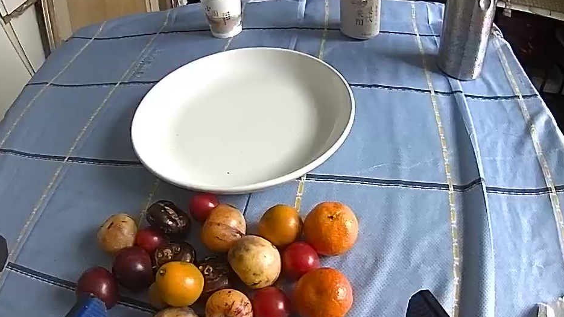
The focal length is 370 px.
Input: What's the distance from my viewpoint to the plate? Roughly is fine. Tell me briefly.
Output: Depth: 17 in.
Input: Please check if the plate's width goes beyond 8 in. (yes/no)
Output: Yes.
